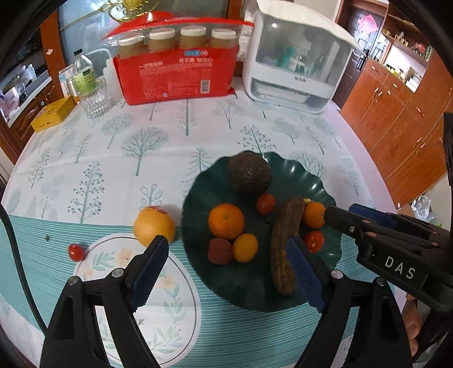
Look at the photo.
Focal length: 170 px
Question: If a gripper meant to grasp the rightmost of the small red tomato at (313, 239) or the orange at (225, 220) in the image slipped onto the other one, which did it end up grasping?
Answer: The orange

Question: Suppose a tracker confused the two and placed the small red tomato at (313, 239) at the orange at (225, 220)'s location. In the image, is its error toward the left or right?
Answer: Left

